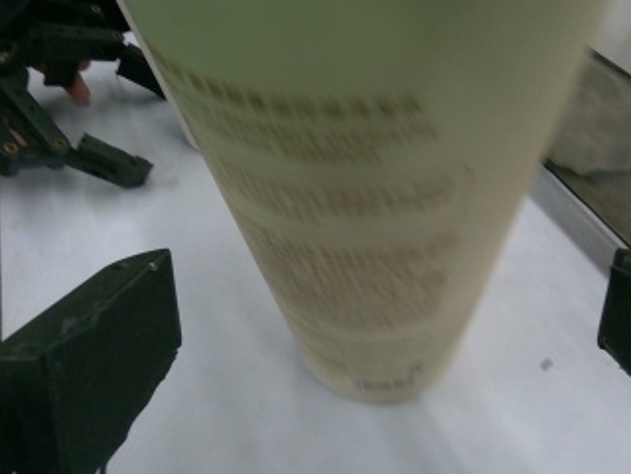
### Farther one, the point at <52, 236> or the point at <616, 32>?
I'd go with the point at <52, 236>.

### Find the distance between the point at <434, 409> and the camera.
About 7.1in from the camera.

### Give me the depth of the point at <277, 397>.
Approximately 7.6in.

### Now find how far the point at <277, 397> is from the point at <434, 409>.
Best guess: 2.7in.

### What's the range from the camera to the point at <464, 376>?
I'd say 7.3in.

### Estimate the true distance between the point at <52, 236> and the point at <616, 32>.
12.2in or so.

